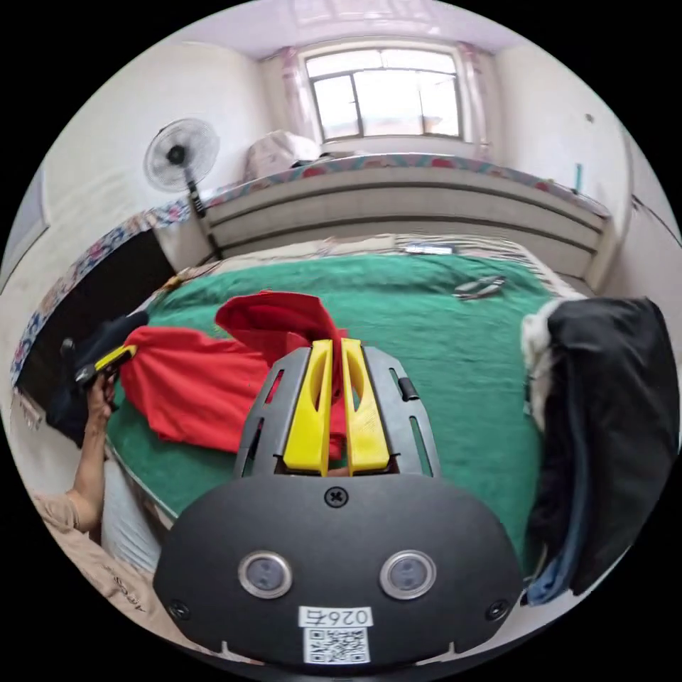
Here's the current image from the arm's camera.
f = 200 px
**What's the camera's distance to pixel column 371, row 472?**
Looks like 59 mm.

**Do you think pixel column 325, row 269 or pixel column 386, row 200 is closer to the camera?**
The closer one is pixel column 325, row 269.

**Next, the distance between pixel column 392, row 521 and pixel column 386, row 200.**
It's about 1413 mm.

**What distance separates pixel column 392, row 521 from the camera?**
Estimated at 38 mm.

**If I'm looking through this camera, how far away is pixel column 229, row 227?**
Its depth is about 1278 mm.

**Pixel column 322, row 286 and pixel column 174, row 315: which one is nearer to the camera?**
Pixel column 322, row 286 is closer.

